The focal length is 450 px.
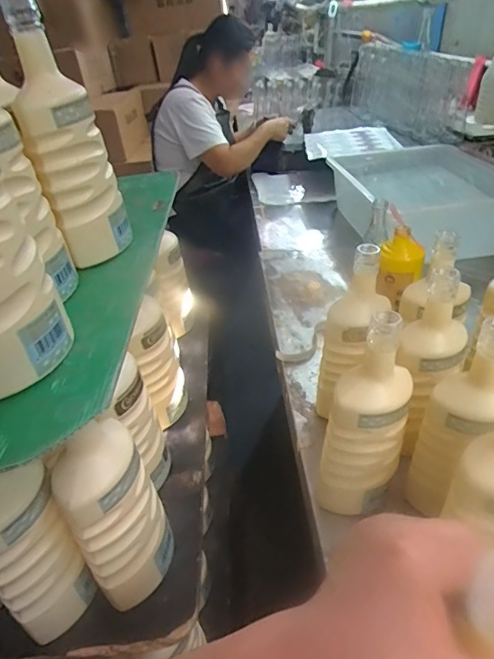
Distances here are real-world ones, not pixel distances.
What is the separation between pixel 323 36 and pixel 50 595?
2623 millimetres

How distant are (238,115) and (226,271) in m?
1.345

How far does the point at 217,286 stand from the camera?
1.871 metres

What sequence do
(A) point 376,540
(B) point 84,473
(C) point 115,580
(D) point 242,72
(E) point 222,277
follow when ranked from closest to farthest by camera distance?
(A) point 376,540 → (B) point 84,473 → (C) point 115,580 → (D) point 242,72 → (E) point 222,277

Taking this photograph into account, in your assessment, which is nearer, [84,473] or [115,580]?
[84,473]

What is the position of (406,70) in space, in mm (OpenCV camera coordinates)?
(542, -883, 1549)

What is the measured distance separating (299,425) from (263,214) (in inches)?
34.19

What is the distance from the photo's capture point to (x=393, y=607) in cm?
21.9

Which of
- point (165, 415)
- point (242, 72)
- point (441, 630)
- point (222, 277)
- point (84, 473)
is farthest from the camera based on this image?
point (222, 277)

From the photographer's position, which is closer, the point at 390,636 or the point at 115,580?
the point at 390,636

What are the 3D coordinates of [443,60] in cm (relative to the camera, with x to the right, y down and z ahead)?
(61.2, -83.9, 141.9)

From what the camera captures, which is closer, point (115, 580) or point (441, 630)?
point (441, 630)

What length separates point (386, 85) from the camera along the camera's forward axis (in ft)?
5.281

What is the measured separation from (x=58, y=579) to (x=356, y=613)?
313mm

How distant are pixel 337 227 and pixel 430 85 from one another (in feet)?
1.862

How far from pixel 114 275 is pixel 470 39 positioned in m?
2.047

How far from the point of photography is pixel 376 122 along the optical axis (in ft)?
5.696

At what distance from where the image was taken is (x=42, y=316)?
1.157 feet

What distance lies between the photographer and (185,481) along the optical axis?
0.582m

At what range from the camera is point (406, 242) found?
29.33 inches

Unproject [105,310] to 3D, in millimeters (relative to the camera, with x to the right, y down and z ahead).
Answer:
(-137, -18, 441)

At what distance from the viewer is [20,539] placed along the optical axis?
0.373 meters

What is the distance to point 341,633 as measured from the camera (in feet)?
0.734
